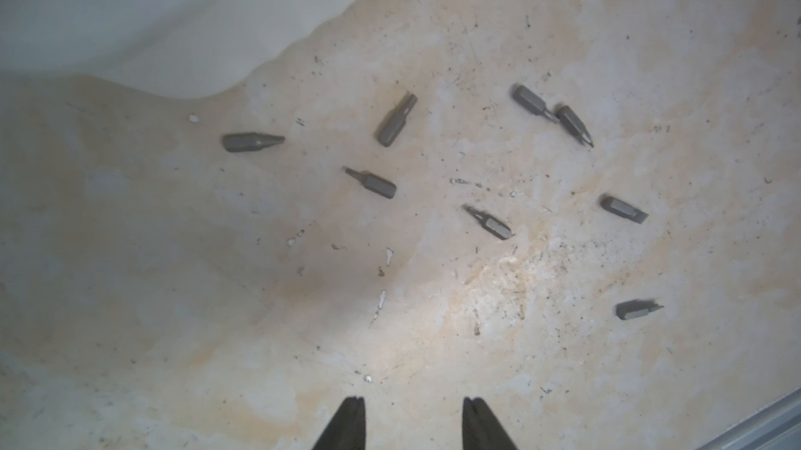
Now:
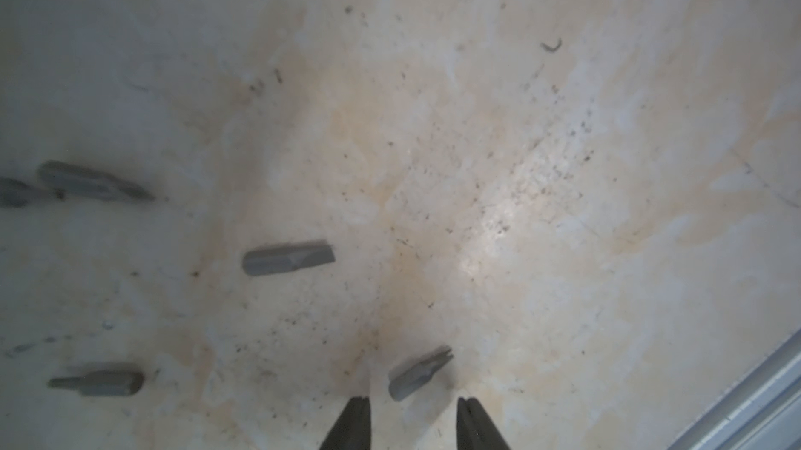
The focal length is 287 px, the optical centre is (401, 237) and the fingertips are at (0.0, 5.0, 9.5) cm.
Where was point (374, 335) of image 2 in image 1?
[625, 275]
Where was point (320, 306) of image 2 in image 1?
[613, 244]
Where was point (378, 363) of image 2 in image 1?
[618, 294]
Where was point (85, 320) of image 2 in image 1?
[504, 185]
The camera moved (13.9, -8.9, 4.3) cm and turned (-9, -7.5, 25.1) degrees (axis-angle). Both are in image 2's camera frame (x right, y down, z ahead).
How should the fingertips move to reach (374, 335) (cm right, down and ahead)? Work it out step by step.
Match in image 1: (625, 275)
Lens distortion: small
With the camera's turn undone = (625, 275) rotated by (9, 7.5, -25.1) degrees = (681, 111)
Disparity in x = 681 - 374 = 307 px
Pixels from centre = 681 - 401 = 280 px
Depth = (focal length * move right - pixels from centre * move ahead) / disparity = (287 * 13.9 - 280 * 4.3) / 307 = (3989.3 - 1204) / 307 = 2785.3 / 307 = 9.1 cm
Right of the camera: about -0.9 cm
Down from the camera: about 2.9 cm
From the fingertips = (right, down, depth) - fingertips = (-0.9, 2.9, 9.1) - (0.0, 5.0, 9.5) = (-0.9, -2.1, -0.4) cm
Would the fingertips close on that exact spot? no
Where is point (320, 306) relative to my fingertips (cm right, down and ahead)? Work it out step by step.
Match in image 1: (613, 244)
Lens distortion: small
With the camera's turn undone = (613, 244) rotated by (9, 7.5, -25.1) degrees = (655, 84)
Disparity in x = 655 - 320 = 335 px
Pixels from centre = 655 - 401 = 254 px
Depth = (focal length * move right - pixels from centre * move ahead) / disparity = (287 * 13.9 - 254 * 4.3) / 335 = (3989.3 - 1092.2) / 335 = 2897.1 / 335 = 8.6 cm
Right of the camera = (x - centre x) * depth / focal length = (320 - 401) * 8.6 / 287 = -2.4 cm
Down from the camera = (y - centre y) * depth / focal length = (306 - 237) * 8.6 / 287 = 2.1 cm
From the fingertips = (right, down, depth) - fingertips = (-2.4, 2.1, 8.6) - (0.0, 5.0, 9.5) = (-2.4, -2.9, -0.9) cm
Would the fingertips close on that exact spot? no
